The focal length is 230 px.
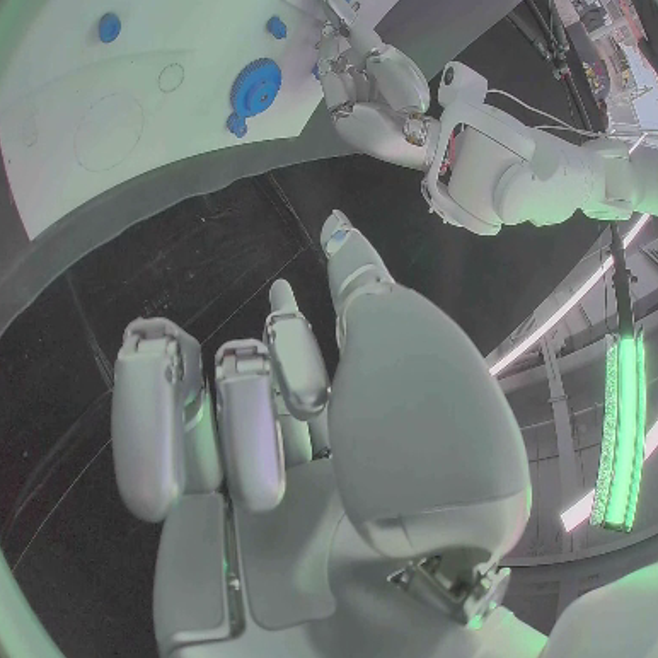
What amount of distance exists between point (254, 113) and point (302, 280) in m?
0.722

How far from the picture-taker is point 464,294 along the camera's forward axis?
38.88 inches

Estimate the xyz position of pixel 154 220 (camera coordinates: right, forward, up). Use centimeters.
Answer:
(-57.6, 59.9, 27.3)

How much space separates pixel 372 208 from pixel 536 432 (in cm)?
279.5

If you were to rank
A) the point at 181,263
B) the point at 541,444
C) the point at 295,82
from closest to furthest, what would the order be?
the point at 295,82 < the point at 181,263 < the point at 541,444

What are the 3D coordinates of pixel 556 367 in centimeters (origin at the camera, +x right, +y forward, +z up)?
(250.0, 173.9, -37.1)

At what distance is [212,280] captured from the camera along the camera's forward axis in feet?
2.378

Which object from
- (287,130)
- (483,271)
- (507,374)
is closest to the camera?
(287,130)

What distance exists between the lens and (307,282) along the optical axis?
0.949 metres

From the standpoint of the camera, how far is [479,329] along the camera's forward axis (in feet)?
3.432

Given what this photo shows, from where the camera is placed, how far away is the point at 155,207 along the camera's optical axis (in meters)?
0.235

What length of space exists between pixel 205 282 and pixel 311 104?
0.585 m

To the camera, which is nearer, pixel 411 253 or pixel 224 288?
pixel 224 288

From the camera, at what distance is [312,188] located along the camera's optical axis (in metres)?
0.881

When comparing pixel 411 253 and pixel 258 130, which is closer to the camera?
pixel 258 130

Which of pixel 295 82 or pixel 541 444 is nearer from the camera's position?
pixel 295 82

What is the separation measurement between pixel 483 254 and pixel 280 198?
3.050ft

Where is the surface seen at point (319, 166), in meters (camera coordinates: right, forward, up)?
(-0.046, 0.832, 0.521)

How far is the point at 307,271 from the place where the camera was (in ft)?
3.124

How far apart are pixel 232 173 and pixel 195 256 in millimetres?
475

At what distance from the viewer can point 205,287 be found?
2.333ft

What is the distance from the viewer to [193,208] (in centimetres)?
67.7

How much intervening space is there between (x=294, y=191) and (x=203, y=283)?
0.469m
